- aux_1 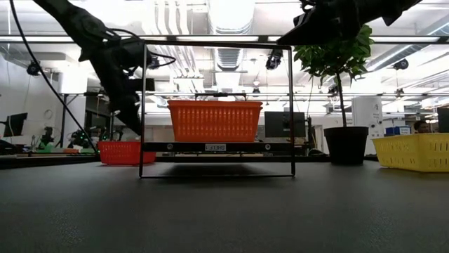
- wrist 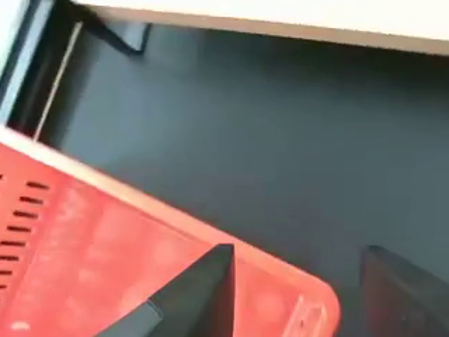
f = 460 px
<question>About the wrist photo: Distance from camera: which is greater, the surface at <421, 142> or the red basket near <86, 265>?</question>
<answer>The red basket near <86, 265>.</answer>
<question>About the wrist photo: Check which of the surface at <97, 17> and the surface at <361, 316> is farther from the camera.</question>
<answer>The surface at <97, 17>.</answer>
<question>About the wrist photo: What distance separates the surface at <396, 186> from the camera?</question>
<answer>171 mm.</answer>
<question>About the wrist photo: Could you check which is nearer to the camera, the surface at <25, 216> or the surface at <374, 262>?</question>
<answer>The surface at <374, 262>.</answer>
